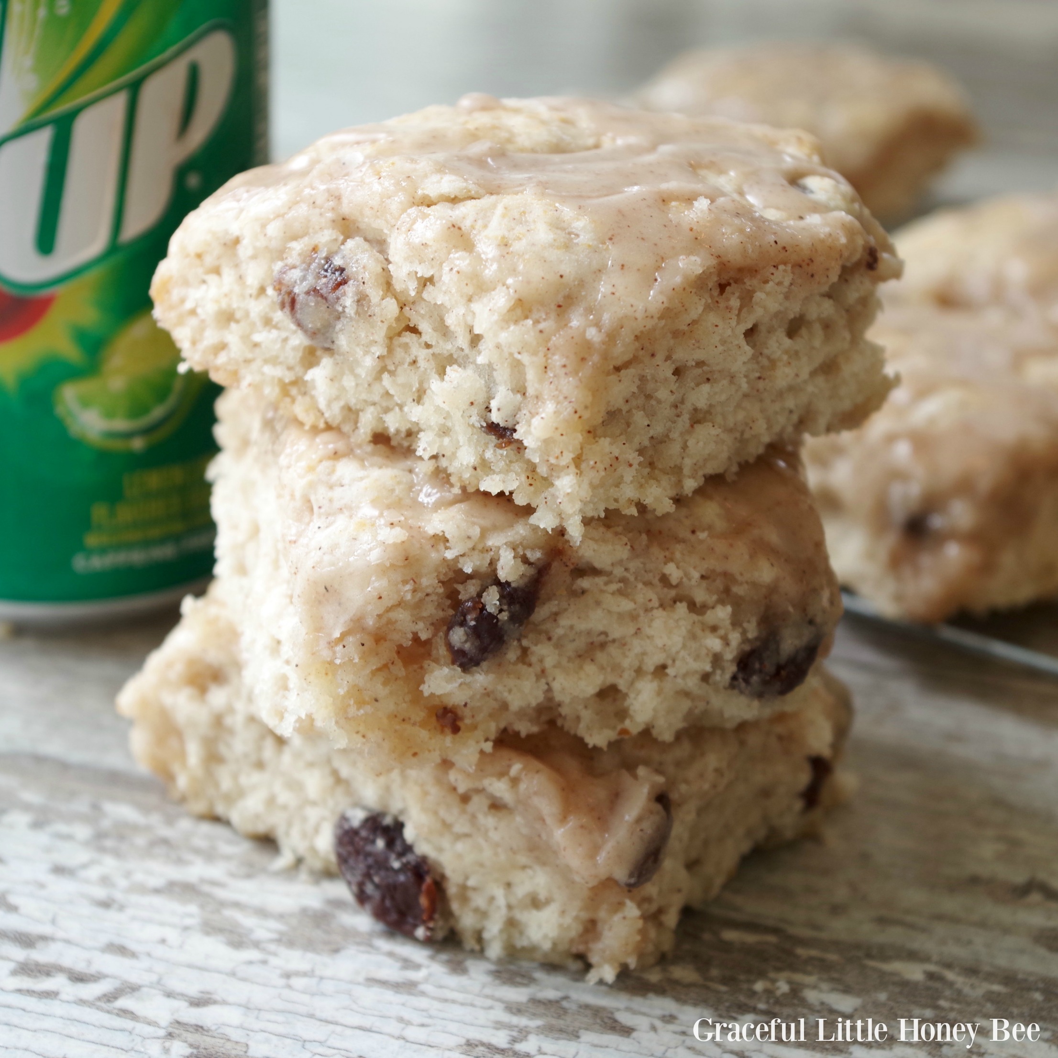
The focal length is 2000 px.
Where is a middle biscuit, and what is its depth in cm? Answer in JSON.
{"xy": [504, 598], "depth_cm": 20.0}
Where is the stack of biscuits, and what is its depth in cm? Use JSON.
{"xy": [520, 514], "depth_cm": 20.1}
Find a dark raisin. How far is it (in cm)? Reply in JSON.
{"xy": [387, 873], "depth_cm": 21.5}
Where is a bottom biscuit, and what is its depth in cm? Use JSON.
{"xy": [494, 818], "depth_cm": 21.1}
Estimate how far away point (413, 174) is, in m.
0.201
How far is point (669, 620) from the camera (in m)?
0.205
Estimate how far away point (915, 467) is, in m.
0.281
